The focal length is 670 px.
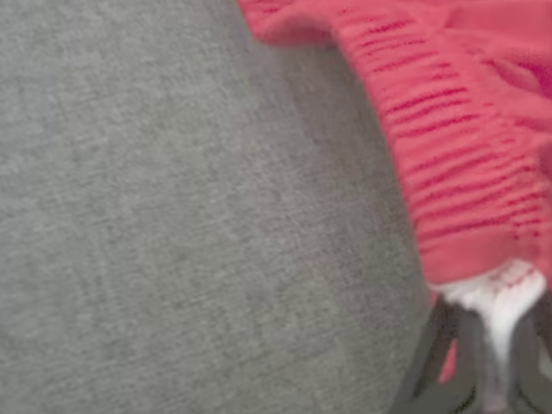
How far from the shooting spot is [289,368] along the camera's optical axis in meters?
0.142

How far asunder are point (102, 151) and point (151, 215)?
18 millimetres

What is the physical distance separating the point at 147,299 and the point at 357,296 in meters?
0.042

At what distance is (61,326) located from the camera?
0.476 feet

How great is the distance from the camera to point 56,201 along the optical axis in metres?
0.155

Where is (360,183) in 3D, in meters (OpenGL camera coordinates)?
(0.019, 0.005, -0.156)

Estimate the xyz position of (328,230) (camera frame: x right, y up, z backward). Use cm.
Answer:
(1.2, -0.5, -15.2)

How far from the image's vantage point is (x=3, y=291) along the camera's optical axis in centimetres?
14.8

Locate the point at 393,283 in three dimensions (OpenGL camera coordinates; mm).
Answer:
(26, -17, -148)

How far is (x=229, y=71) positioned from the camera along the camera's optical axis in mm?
168

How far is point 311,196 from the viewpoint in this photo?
15.5 cm

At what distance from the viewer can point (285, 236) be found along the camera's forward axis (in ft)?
0.497

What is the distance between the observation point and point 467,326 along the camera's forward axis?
84 mm

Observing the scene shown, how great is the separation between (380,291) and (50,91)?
0.084 metres

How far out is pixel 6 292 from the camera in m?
0.148
